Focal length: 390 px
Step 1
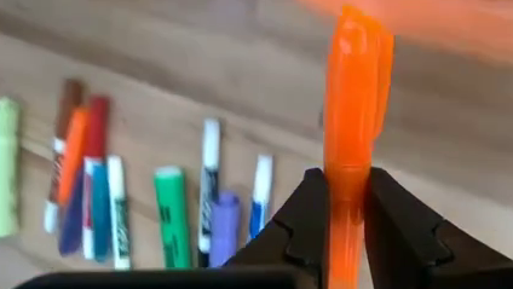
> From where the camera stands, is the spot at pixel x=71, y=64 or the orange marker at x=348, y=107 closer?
the orange marker at x=348, y=107
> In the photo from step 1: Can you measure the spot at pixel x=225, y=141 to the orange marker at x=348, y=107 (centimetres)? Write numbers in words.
seventeen centimetres
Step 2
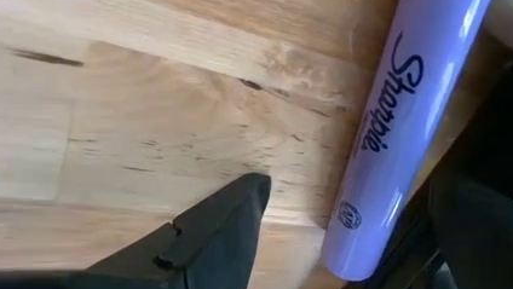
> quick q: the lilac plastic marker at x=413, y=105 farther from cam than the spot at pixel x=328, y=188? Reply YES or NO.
NO
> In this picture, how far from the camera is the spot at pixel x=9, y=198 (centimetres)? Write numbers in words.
ten centimetres
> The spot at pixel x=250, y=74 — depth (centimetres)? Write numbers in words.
nine centimetres
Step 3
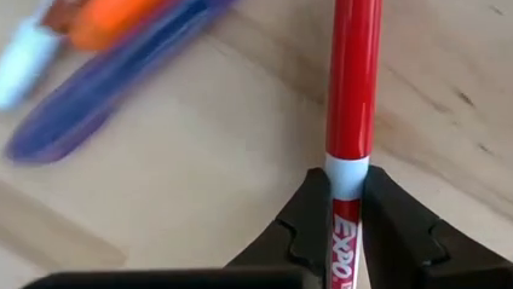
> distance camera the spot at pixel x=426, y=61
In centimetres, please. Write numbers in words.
nine centimetres
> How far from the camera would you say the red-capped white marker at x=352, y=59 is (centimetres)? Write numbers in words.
nine centimetres
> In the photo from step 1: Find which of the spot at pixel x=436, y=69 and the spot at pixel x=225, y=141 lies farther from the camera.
the spot at pixel x=225, y=141
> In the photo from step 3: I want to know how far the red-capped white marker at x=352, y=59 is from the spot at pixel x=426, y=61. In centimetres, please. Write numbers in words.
two centimetres
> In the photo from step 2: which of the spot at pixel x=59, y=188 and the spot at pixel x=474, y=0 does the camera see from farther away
the spot at pixel x=59, y=188
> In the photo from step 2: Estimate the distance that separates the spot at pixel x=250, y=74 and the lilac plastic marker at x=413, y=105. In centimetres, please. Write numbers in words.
four centimetres
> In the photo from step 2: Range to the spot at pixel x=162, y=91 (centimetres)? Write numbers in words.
nine centimetres
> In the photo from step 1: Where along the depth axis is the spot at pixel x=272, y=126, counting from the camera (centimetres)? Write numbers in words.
twenty-three centimetres
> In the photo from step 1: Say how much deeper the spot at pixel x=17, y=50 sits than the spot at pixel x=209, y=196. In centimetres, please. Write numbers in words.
five centimetres
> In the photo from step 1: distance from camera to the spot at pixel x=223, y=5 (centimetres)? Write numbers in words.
twenty-three centimetres
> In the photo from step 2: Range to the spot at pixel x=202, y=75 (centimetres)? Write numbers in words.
nine centimetres
